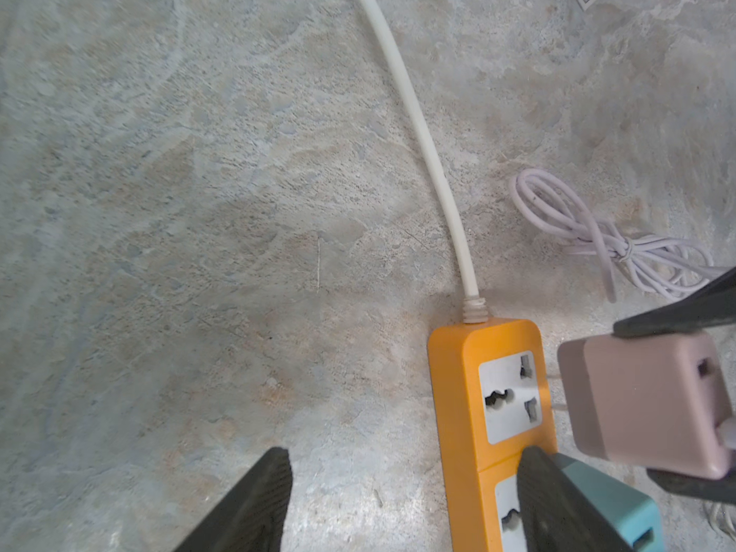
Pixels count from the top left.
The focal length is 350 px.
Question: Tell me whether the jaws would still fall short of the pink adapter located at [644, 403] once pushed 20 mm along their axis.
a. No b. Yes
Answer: b

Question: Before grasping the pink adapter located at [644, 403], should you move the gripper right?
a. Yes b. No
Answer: a

